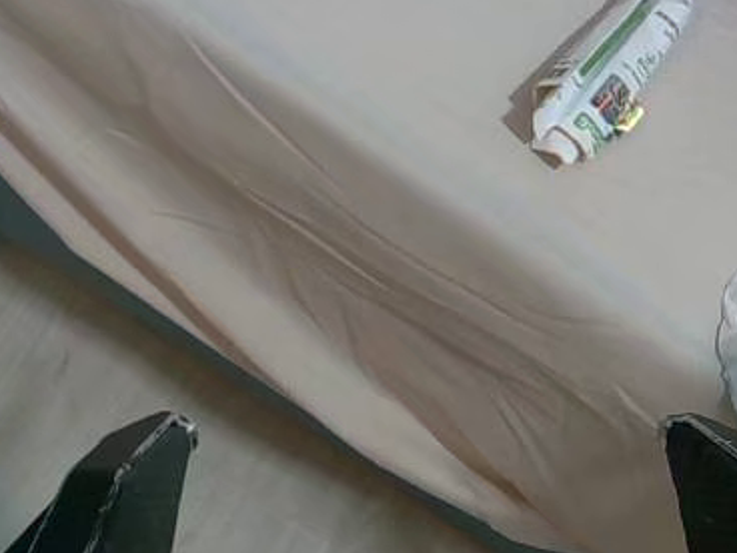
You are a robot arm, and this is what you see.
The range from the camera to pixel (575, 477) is 44.3 cm.
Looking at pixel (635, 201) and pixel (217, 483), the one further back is pixel (217, 483).
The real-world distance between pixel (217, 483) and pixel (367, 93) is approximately 44.2 cm.
